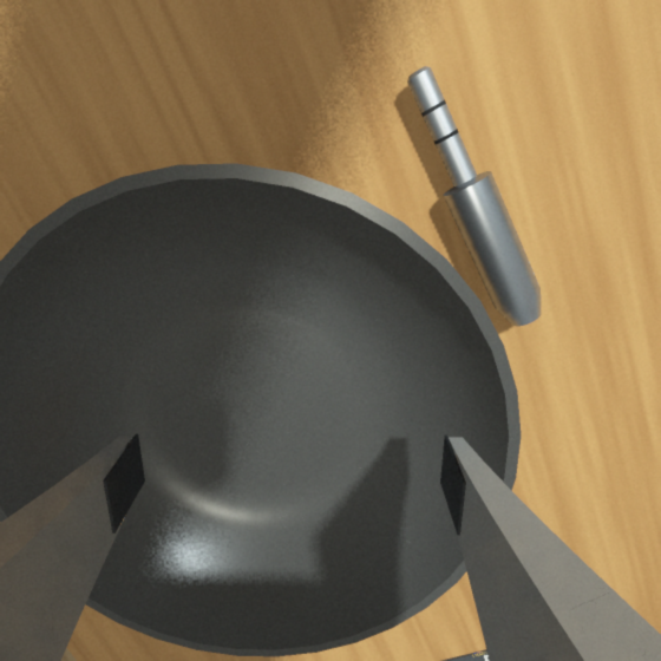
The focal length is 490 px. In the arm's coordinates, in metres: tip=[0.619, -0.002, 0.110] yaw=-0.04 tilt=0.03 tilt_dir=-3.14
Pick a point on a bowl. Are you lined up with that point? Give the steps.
Bowl: at (252, 401)
Going straight down, the gripper lands at: (303, 397)
Offset right in the picture ≈ -0.016 m
Offset up in the picture ≈ -0.002 m
Picture right, in the arm's axes = (cos(yaw), sin(yaw)) = (cos(-0.04), sin(-0.04)) = (0.999, -0.040)
Picture up, in the arm's axes = (-sin(yaw), cos(yaw)) = (0.040, 0.999)
Move = offset right × picture right + offset up × picture up = -0.016 × (0.999, -0.040) + (-0.002) × (0.040, 0.999) = (-0.016, -0.001) m
Target = tip + move = (0.619, -0.002) + (-0.016, -0.001) = (0.603, -0.003) m
Length of the move = √((-0.016)² + (-0.001)²) = 0.016 m
Lined up (within 0.02 m)? 0.016 < 0.02, so yes
